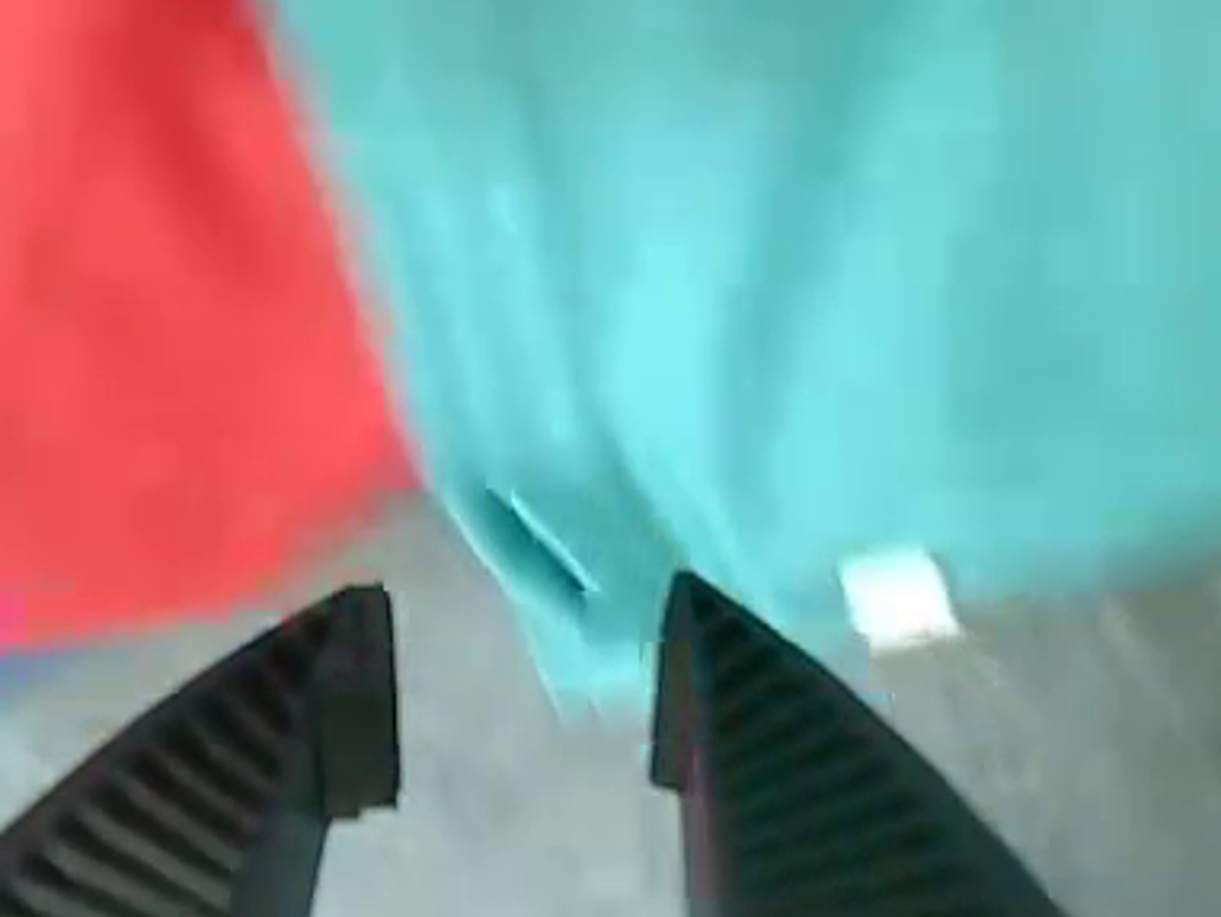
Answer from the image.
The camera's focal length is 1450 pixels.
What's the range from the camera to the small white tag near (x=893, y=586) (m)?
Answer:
Roughly 0.22 m from the viewpoint.
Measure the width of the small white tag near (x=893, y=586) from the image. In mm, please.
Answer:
I'd put it at 15 mm.
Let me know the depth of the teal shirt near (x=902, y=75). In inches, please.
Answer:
I'd say 8 in.
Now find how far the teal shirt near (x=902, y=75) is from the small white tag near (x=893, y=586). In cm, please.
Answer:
Roughly 8 cm.
